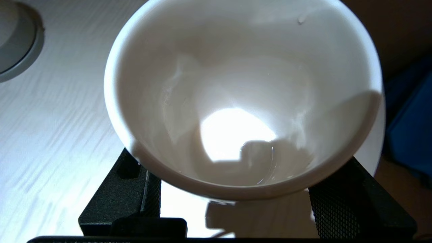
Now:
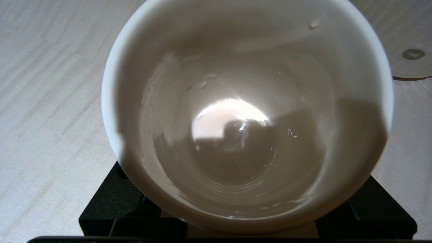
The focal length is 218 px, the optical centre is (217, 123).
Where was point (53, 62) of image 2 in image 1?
[80, 117]
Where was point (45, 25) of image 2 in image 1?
[73, 99]
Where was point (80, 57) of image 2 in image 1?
[94, 112]
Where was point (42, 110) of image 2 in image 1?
[79, 143]
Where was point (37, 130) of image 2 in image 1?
[78, 153]
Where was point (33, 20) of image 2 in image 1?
[66, 97]
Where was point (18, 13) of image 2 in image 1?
[58, 95]
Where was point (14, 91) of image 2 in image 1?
[62, 136]
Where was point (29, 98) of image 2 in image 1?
[71, 138]
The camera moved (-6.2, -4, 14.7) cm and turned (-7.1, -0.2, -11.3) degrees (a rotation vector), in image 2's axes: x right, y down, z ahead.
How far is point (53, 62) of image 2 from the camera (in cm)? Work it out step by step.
Match in image 1: (80, 117)
Lens distortion: small
With the camera's turn undone = (80, 117) rotated by (7.1, 0.2, 11.3) degrees = (85, 63)
Parallax in x = 85 - 53 = 32 px
Pixels from centre = 85 - 217 = -132 px
Depth = (focal length * move right - pixels from centre * move ahead) / parallax = (218 * (-6.2) - (-132) * 14.7) / 32 = (-1351.6 - (-1940.4)) / 32 = 588.8 / 32 = 18.4 cm
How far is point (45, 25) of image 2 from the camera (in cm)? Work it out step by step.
Match in image 1: (73, 99)
Lens distortion: small
With the camera's turn undone = (73, 99) rotated by (7.1, 0.2, 11.3) degrees = (80, 43)
Parallax in x = 80 - 45 = 35 px
Pixels from centre = 80 - 217 = -137 px
Depth = (focal length * move right - pixels from centre * move ahead) / parallax = (218 * (-6.2) - (-137) * 14.7) / 35 = (-1351.6 - (-2013.9)) / 35 = 662.3 / 35 = 18.9 cm
